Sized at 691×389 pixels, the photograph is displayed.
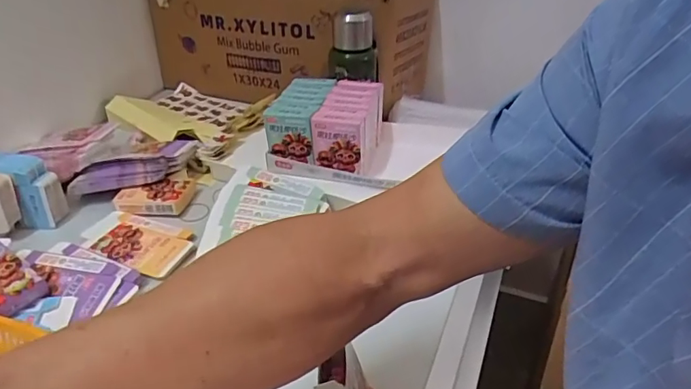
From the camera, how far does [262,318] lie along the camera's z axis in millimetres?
277

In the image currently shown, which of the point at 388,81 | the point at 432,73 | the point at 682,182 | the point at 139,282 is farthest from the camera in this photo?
the point at 432,73

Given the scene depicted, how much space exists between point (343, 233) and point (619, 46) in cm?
17.5

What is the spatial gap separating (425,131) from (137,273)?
0.533 metres

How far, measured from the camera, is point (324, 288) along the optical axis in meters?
0.295

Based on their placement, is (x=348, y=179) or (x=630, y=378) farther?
(x=348, y=179)

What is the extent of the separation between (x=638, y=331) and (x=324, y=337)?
0.173 meters

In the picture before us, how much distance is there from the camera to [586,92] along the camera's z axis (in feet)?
0.820

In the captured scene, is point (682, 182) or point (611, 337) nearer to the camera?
point (682, 182)

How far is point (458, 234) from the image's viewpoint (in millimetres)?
289

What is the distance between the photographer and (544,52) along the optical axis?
141.9 cm

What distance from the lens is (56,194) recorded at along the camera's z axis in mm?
712

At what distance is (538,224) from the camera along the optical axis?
27.4 centimetres

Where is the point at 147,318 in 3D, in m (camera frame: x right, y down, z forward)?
(-0.100, 0.063, 0.257)

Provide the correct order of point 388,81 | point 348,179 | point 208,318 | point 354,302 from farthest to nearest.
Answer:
point 388,81, point 348,179, point 354,302, point 208,318

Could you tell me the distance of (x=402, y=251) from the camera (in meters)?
0.307

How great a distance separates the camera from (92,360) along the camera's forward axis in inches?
9.46

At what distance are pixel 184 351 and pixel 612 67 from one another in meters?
0.249

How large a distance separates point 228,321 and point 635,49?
23.7cm

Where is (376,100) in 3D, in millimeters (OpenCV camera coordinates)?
(47, -141, 766)

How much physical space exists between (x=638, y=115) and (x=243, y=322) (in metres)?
0.218

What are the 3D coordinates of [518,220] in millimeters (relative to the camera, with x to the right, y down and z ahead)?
(93, 14, 273)

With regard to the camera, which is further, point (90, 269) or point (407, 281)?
point (90, 269)
